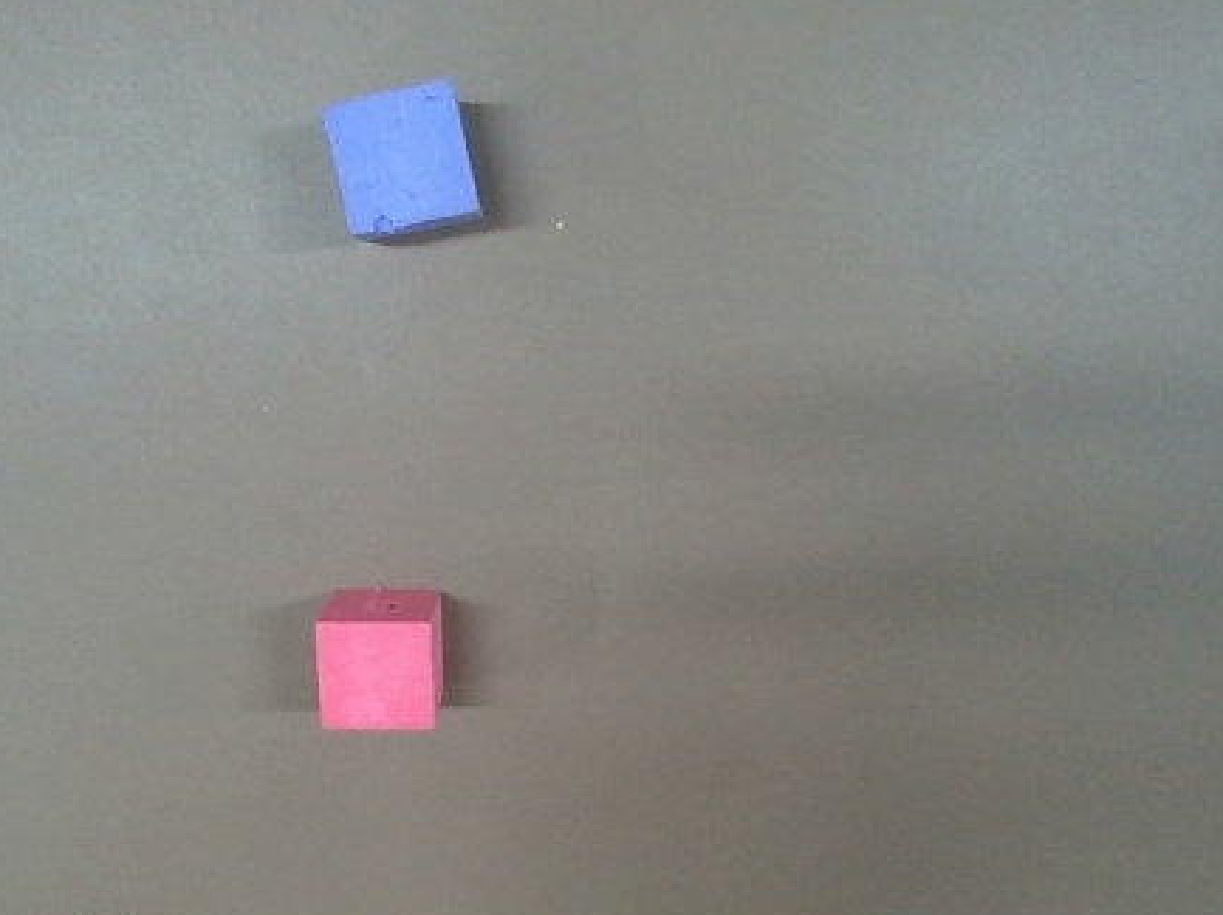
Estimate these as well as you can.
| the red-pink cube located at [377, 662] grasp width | 2.6 in |
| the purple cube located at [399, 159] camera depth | 19.7 in |
